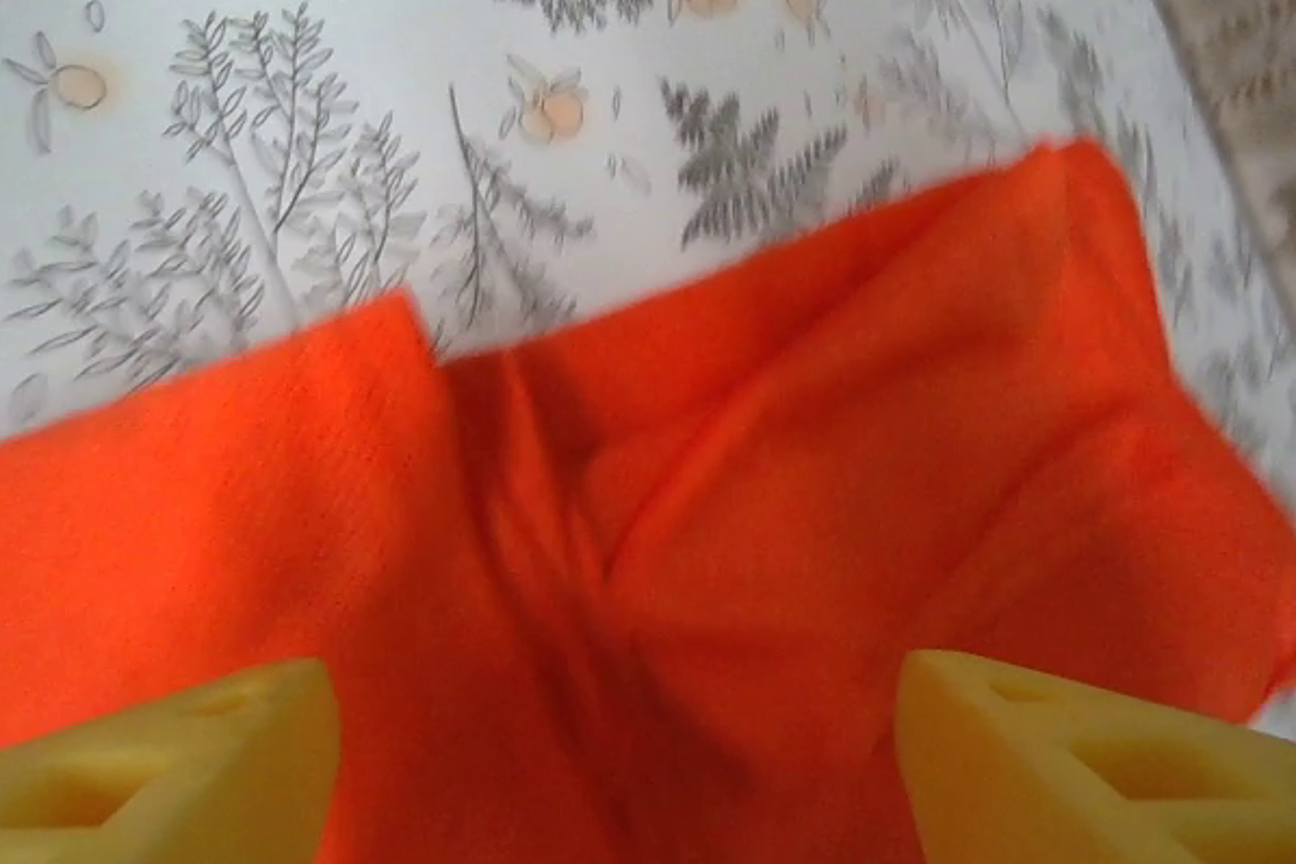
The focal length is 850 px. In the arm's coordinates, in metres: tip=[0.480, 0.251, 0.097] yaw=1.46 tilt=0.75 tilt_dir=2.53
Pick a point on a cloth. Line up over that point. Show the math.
Cloth: pixel (614, 767)
Spot straight below the gripper: (494, 650)
Gap right in the picture ≈ 0.024 m
Gap up in the picture ≈ -0.022 m
Picture right, in the arm's axes = (cos(yaw), sin(yaw)) = (cos(1.46), sin(1.46)) = (0.111, 0.994)
Picture up, in the arm's axes = (-sin(yaw), cos(yaw)) = (-0.994, 0.111)
Move = gap right × picture right + gap up × picture up = 0.024 × (0.111, 0.994) + (-0.022) × (-0.994, 0.111) = (0.025, 0.021) m
Target = tip + move = (0.480, 0.251) + (0.025, 0.021) = (0.505, 0.272) m
Length of the move = √(0.025² + 0.021²) = 0.033 m
Lined up before the move (within 0.02 m)? 0.033 ≥ 0.02, so no
